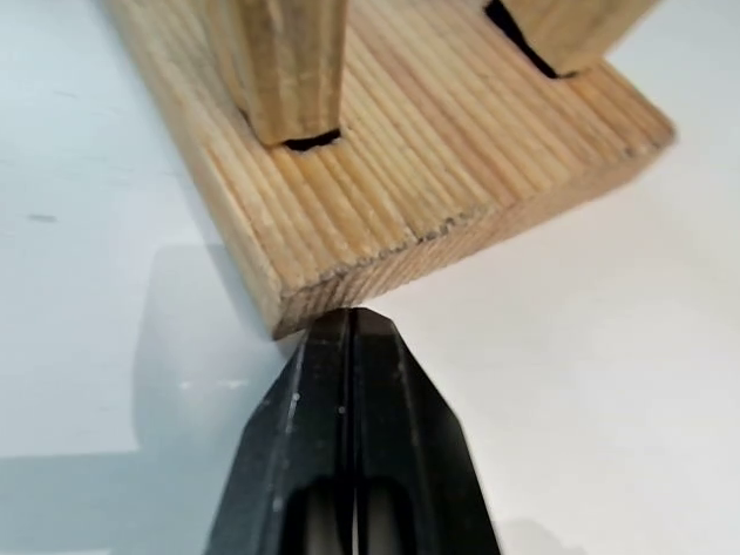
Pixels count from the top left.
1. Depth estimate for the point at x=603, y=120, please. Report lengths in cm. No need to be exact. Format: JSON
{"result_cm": 12}
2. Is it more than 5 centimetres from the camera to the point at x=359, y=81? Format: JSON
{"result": true}
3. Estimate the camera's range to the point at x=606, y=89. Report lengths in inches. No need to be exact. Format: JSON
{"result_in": 5}
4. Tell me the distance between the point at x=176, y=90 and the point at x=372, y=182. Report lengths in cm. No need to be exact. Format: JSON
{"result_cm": 6}
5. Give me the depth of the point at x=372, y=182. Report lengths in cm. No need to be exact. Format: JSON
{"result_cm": 9}
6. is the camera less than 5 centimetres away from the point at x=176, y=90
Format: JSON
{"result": false}
